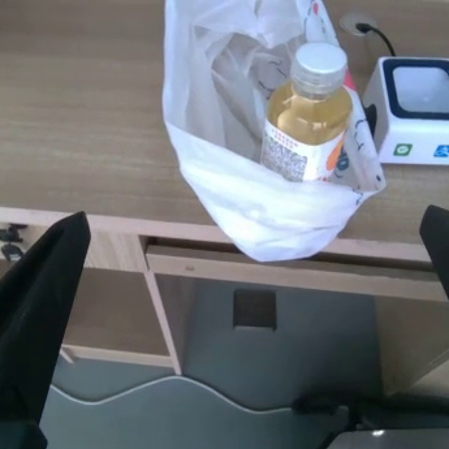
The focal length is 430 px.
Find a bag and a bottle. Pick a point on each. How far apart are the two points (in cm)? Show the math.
Bag: pixel (234, 39), depth: about 56.2 cm
Bottle: pixel (310, 103), depth: about 32.0 cm
Offset in the image plane: about 16.8 cm
Depth offset = 56.2 - 32.0 = 24.2 cm
Total distance = sqrt(offset in the image plane^2 + depth offset^2) = sqrt(16.8^2 + 24.2^2) = 29.5 cm
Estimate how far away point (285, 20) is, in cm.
52.4
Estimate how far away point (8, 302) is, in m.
0.093
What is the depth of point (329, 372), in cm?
104.1
